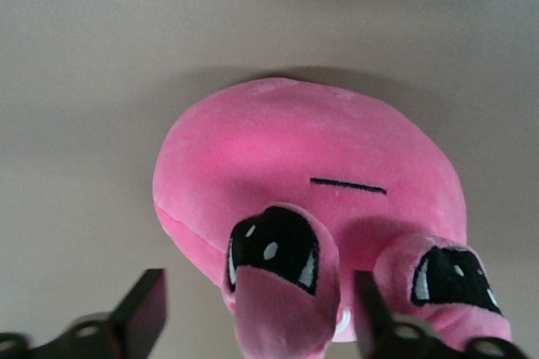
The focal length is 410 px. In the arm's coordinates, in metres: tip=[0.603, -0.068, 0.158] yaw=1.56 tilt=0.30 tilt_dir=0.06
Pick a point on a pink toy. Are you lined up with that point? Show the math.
Pink toy: at (293, 186)
Where the gripper would land: (258, 301)
Gap right in the picture ≈ 0.016 m
Gap up in the picture ≈ 0.034 m
Picture right, in the arm's axes = (cos(yaw), sin(yaw)) = (cos(1.56), sin(1.56)) = (0.011, 1.000)
Picture up, in the arm's axes = (-sin(yaw), cos(yaw)) = (-1.000, 0.011)
Move = gap right × picture right + gap up × picture up = 0.016 × (0.011, 1.000) + 0.034 × (-1.000, 0.011) = (-0.034, 0.016) m
New position = tip + move = (0.603, -0.068) + (-0.034, 0.016) = (0.569, -0.052) m
Distance to move = √((-0.034)² + 0.016²) = 0.038 m
Lined up (within 0.02 m)? 0.038 ≥ 0.02, so no
